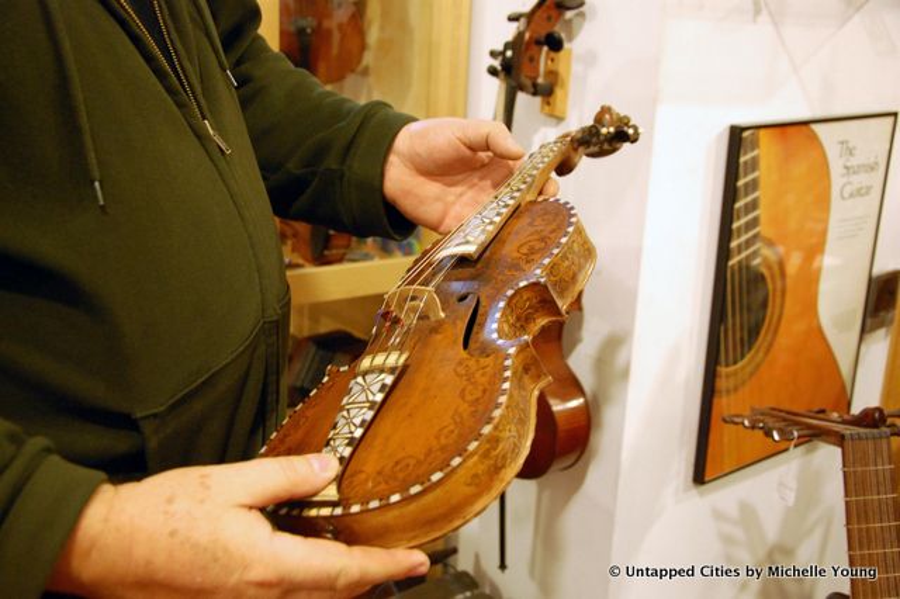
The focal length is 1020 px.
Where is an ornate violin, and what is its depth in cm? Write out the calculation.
Pixel: (450, 364)
Edges: (336, 537), (615, 111)
Size in pixels = √((615 - 336)² + (537 - 111)²) = 509 px
Physical size ≈ 46.0 cm
Depth = focal length · physical size / size in pixels = 1020 · 46.0 / 509 = 92.2 cm
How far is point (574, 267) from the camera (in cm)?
109.4
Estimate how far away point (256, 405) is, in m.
1.135
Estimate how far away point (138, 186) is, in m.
0.976
